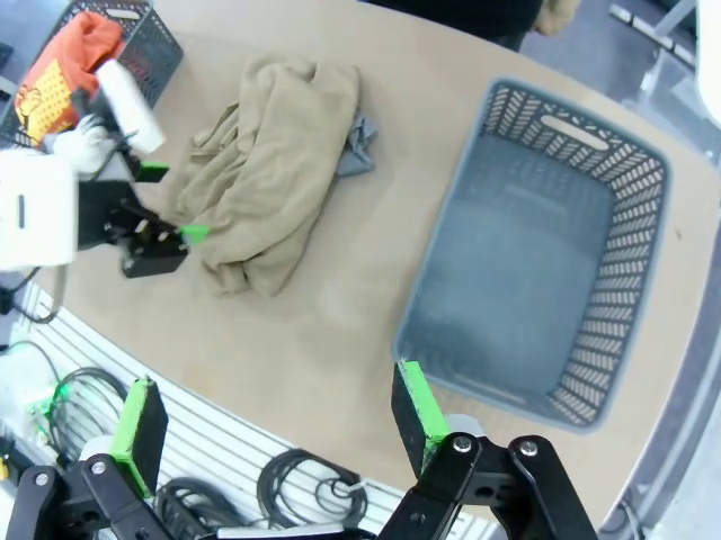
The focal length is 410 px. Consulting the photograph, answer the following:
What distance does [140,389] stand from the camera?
116 mm

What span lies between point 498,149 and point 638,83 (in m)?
1.425

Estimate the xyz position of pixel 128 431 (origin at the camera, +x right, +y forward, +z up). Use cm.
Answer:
(-6.5, 9.8, -4.3)

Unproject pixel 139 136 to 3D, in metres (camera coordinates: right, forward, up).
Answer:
(-0.132, 0.211, 0.085)

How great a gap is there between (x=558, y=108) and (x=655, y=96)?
142.3cm

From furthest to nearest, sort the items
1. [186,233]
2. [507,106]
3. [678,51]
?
[678,51] → [507,106] → [186,233]

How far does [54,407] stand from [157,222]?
645 mm

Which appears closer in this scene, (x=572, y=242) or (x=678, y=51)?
(x=572, y=242)

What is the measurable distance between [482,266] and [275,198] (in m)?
0.248

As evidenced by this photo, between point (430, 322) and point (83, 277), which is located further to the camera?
point (83, 277)

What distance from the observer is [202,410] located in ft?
2.108

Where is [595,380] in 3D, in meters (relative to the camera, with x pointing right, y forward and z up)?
(0.242, 0.366, -0.105)

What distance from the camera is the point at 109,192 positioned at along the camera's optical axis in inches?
10.17

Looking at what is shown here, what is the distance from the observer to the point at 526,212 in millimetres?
461

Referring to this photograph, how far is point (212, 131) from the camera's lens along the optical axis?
0.480 m

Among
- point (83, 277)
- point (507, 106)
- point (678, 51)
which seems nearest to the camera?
point (507, 106)

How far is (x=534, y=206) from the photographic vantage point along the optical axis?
0.460 metres

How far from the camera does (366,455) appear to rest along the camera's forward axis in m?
0.471

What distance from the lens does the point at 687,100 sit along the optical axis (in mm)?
1192

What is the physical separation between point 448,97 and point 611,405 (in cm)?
40.4

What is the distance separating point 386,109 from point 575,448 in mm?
492

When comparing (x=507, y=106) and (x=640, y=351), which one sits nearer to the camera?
(x=507, y=106)

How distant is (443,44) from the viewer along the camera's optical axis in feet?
1.594
